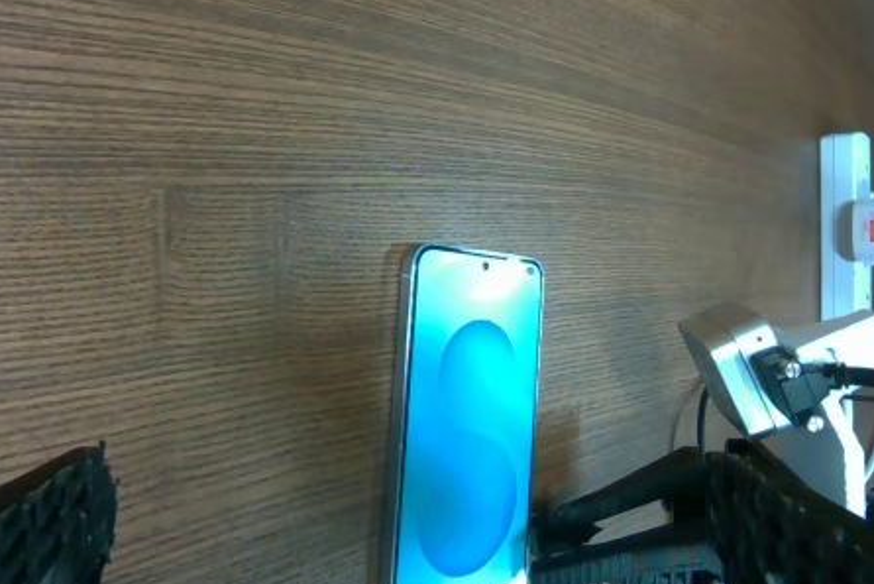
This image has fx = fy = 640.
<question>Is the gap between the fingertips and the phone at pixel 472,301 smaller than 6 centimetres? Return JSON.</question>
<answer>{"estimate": false}</answer>
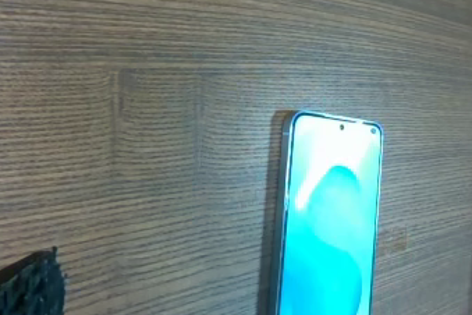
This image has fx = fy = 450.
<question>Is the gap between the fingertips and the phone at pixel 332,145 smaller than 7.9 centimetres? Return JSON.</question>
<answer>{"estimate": false}</answer>
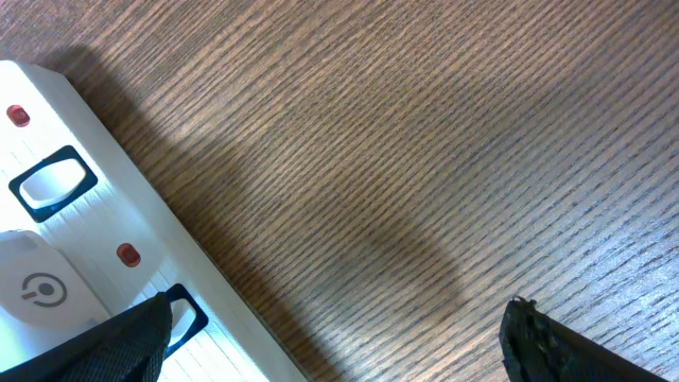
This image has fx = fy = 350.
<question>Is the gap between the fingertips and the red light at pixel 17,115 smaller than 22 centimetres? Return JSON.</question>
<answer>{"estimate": true}</answer>
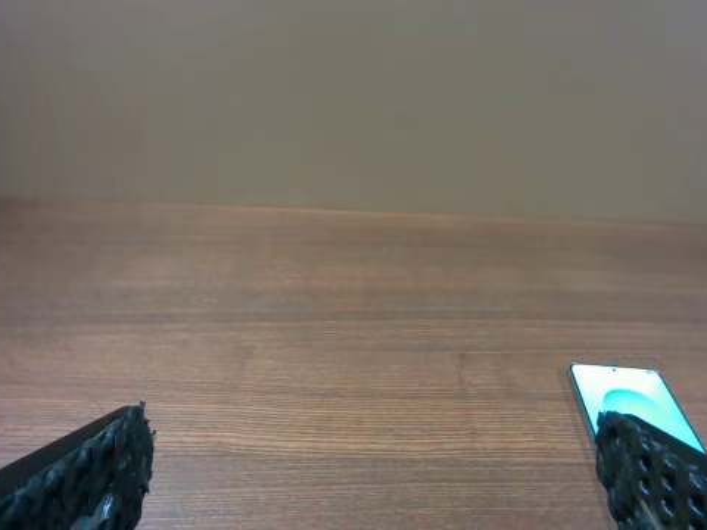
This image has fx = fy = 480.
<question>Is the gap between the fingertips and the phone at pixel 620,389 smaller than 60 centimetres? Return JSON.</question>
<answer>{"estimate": true}</answer>
